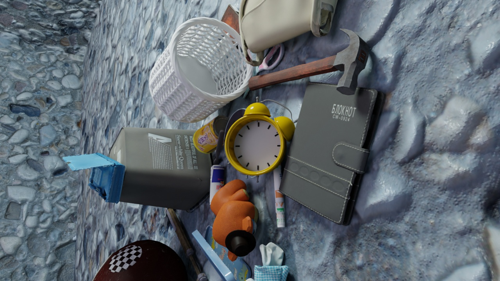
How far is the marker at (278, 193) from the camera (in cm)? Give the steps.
Edge pixels: (277, 167), (281, 227)
Physical size across the line of sight ≈ 11.4 cm
Apparent size = √((281 − 277)² + (227 − 167)²) = 60 px
Focal length ≈ 360 px
Depth = focal length × physical size ÷ apparent size = 360 × 11.4 ÷ 60 = 68.4 cm
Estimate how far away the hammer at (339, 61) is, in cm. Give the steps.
Edge pixels: (248, 81), (357, 86)
Physical size across the line of sight ≈ 19.7 cm
Apparent size = √((357 − 248)² + (86 − 81)²) = 109 px
Depth = focal length × physical size ÷ apparent size = 360 × 19.7 ÷ 109 = 65.1 cm
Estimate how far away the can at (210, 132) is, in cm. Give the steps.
Edge pixels: (220, 115), (203, 153)
Physical size across the line of sight ≈ 10.0 cm
Apparent size = √((220 − 203)² + (153 − 115)²) = 42 px
Depth = focal length × physical size ÷ apparent size = 360 × 10.0 ÷ 42 = 85.7 cm
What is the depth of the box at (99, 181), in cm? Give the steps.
Edge pixels: (66, 156), (117, 203)
Physical size across the line of sight ≈ 16.4 cm
Apparent size = √((117 − 66)² + (203 − 156)²) = 69 px
Depth = focal length × physical size ÷ apparent size = 360 × 16.4 ÷ 69 = 85.6 cm
